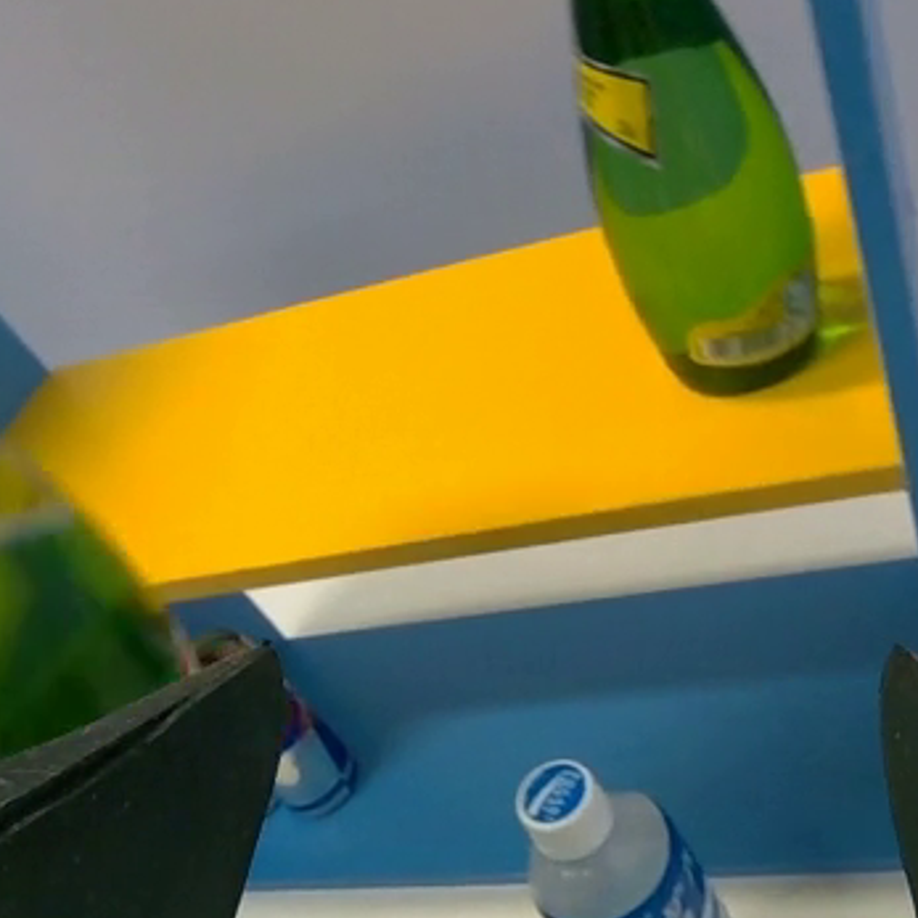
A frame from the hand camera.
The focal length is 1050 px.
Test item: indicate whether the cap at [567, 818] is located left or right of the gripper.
left

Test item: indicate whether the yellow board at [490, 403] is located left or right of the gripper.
left

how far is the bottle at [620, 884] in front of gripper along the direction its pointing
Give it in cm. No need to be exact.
7

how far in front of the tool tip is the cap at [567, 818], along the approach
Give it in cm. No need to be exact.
8

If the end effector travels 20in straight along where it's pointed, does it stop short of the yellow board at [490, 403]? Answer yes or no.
No.

